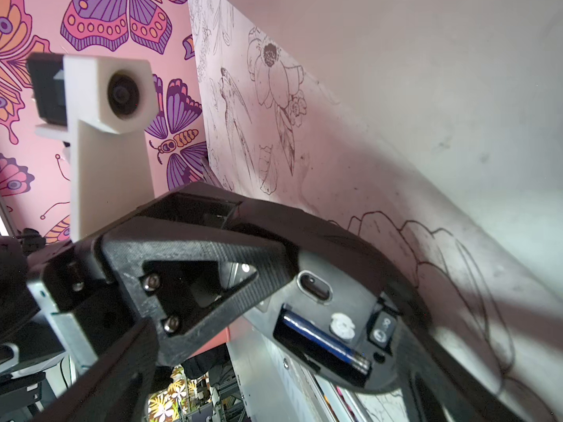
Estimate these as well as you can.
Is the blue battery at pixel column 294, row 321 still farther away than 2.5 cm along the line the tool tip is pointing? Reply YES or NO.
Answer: NO
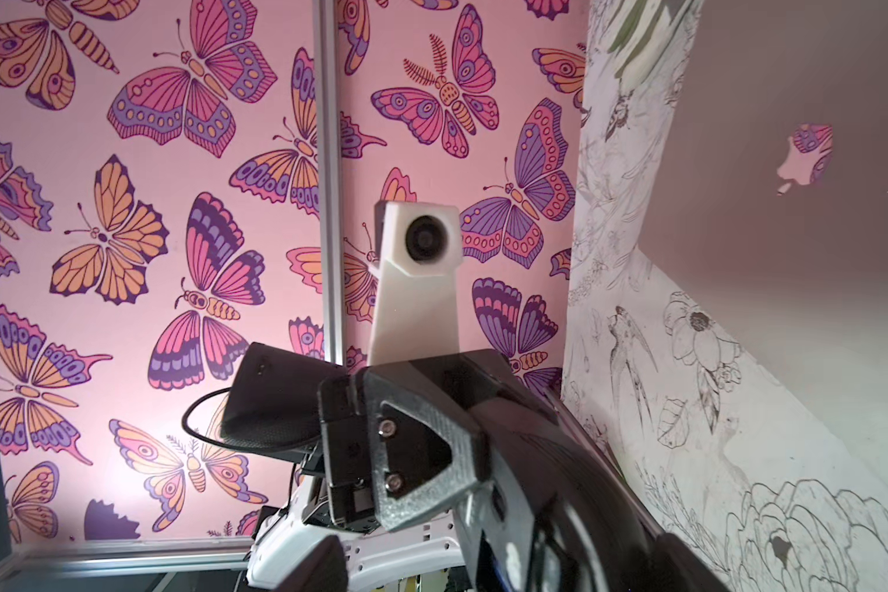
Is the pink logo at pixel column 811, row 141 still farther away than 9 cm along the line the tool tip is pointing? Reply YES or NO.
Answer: YES
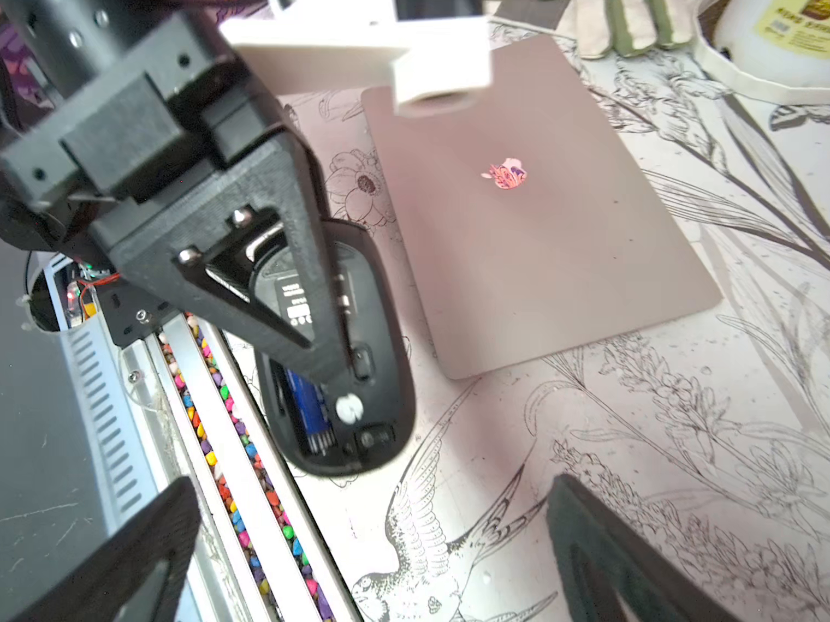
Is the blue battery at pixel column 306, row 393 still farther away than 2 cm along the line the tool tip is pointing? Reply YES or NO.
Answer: YES
